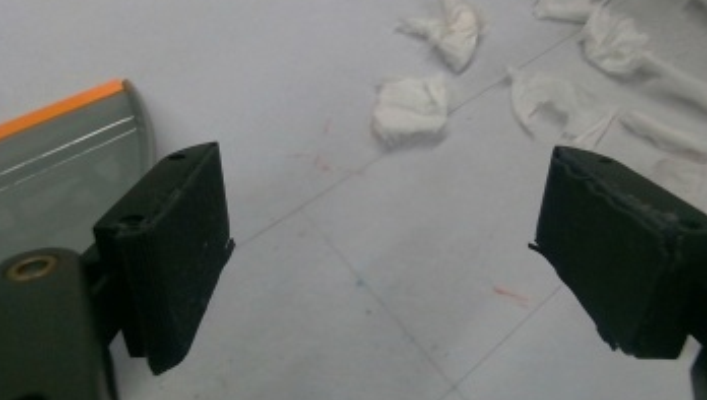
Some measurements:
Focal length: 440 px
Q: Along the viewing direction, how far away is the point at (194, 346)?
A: 15.6 cm
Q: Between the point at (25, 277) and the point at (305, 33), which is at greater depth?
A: the point at (305, 33)
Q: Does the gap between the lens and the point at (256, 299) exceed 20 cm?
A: no
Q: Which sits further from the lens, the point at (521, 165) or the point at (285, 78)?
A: the point at (285, 78)
